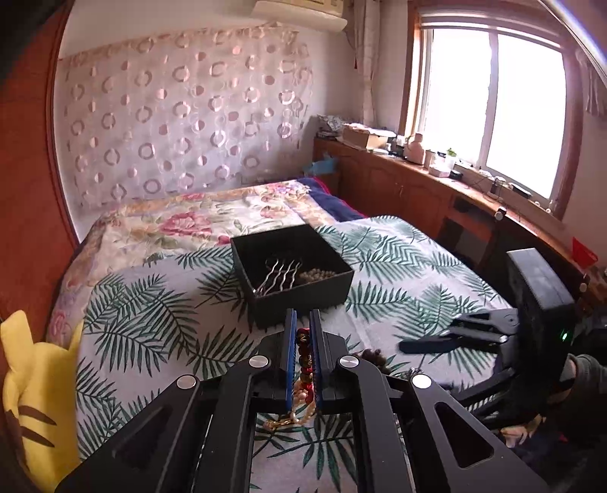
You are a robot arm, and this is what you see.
The vector from the leaf-print bedspread located at (151, 322) to the wooden cabinet located at (398, 185) has a length of one hundred sixty-one centimetres.
distance from the black open box located at (303, 303) to the silver hair comb located at (279, 274) is roughly seven centimetres
From the viewpoint of this photo, the silver hair comb located at (279, 274) is thirty-two centimetres away.
